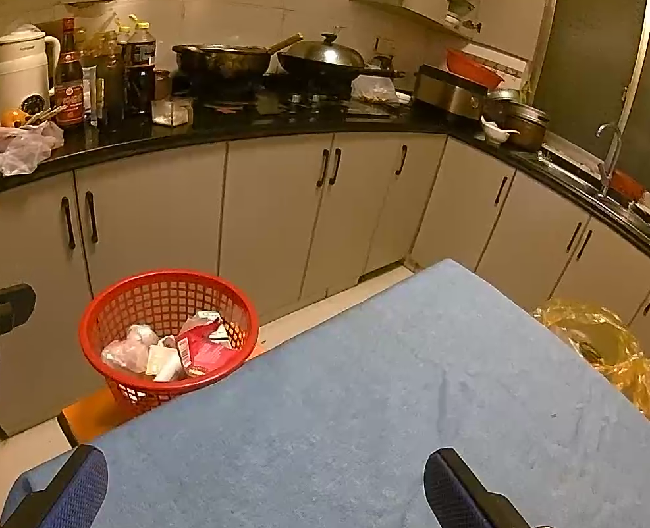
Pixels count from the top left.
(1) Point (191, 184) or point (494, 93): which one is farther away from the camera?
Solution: Point (494, 93)
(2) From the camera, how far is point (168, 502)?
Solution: Approx. 262 mm
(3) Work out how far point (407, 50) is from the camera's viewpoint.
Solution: Approx. 2046 mm
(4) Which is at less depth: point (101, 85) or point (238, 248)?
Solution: Point (101, 85)
